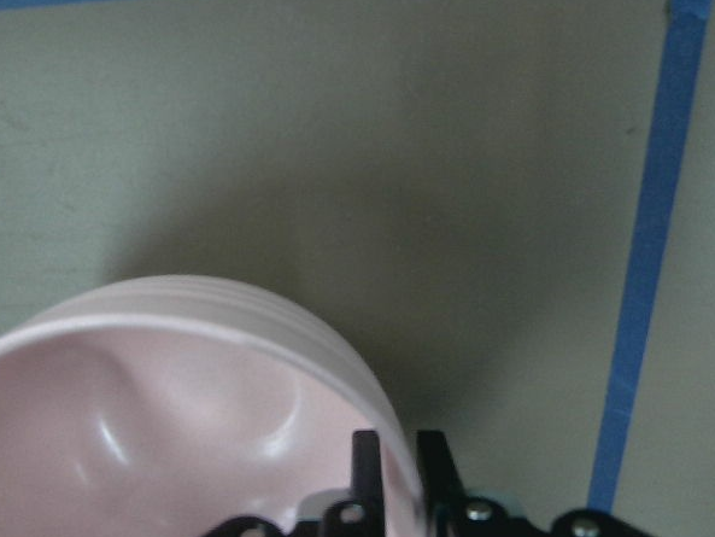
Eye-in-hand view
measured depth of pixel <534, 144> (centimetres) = 14.6
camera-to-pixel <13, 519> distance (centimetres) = 14.8
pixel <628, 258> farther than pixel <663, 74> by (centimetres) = 2.3
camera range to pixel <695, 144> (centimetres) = 14.6
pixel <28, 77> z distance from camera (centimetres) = 13.7
